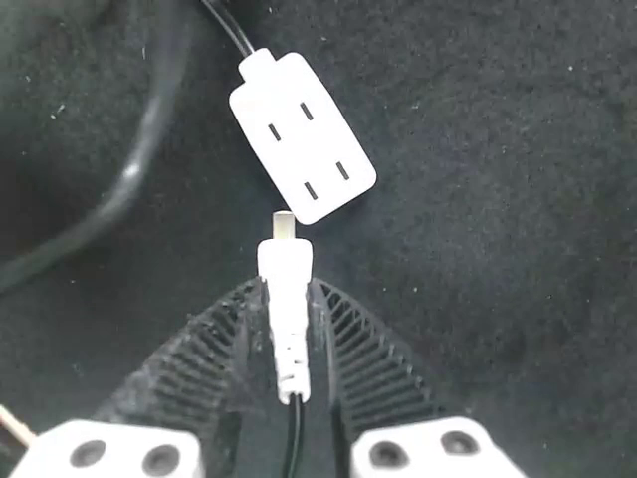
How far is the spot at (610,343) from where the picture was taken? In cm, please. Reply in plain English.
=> 17.9 cm.
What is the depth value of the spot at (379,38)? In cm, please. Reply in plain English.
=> Close to 15.4 cm.
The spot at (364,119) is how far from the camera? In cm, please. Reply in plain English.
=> The spot at (364,119) sits about 16.0 cm away.
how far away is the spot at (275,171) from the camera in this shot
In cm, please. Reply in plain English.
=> About 14.7 cm from the camera.
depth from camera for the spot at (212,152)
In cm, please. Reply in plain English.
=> About 16.2 cm from the camera.
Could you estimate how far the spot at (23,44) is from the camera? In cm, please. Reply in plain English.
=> Depth: 15.3 cm.
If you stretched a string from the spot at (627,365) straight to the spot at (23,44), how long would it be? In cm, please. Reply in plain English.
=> The distance is about 25.5 cm.
